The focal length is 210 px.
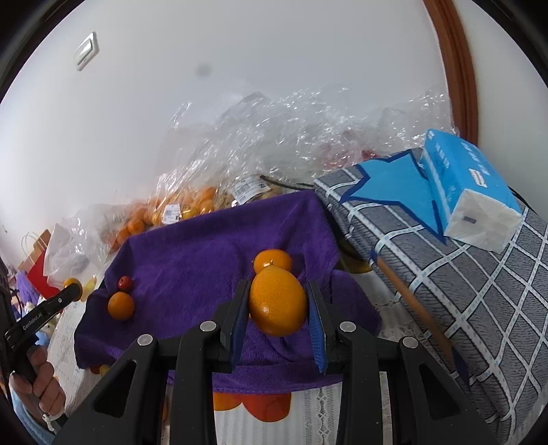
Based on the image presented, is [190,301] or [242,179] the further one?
[242,179]

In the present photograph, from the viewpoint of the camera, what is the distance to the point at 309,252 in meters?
0.209

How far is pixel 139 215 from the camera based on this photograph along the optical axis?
1.316 ft

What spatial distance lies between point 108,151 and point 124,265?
12.65 inches

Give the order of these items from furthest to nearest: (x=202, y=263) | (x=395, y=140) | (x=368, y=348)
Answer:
1. (x=395, y=140)
2. (x=202, y=263)
3. (x=368, y=348)

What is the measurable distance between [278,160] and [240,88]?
0.551 feet

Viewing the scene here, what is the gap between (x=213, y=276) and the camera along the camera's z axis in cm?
23.2

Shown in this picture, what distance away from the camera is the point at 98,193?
1.432ft

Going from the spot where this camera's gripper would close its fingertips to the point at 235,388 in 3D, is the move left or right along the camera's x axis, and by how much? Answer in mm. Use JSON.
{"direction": "left", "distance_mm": 32}

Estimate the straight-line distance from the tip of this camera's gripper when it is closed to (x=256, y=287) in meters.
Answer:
0.026

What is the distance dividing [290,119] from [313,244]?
241mm

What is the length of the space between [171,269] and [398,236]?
273mm

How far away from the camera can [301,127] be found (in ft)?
1.090

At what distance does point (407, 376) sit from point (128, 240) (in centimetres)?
40.5

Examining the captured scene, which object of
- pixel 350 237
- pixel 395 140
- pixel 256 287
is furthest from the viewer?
pixel 395 140

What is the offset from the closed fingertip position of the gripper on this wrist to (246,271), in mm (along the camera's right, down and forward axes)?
(-35, 5, 89)

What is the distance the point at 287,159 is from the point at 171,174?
244 mm

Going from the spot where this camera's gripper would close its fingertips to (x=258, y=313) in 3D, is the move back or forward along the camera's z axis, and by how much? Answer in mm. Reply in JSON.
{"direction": "back", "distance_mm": 30}

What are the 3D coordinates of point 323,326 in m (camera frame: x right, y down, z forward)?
(0.019, 0.039, 0.080)

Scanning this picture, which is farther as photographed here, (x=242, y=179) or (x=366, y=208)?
(x=242, y=179)

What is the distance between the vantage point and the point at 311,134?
33.3 centimetres

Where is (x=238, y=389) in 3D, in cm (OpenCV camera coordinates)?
(-2.9, 11.5, 12.0)

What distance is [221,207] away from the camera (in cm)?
32.4

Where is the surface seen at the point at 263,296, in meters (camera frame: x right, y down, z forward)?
(-0.007, 0.032, 0.102)

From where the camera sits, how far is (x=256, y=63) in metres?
0.290

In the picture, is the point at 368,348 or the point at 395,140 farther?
the point at 395,140

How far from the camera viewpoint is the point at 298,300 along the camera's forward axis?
102mm
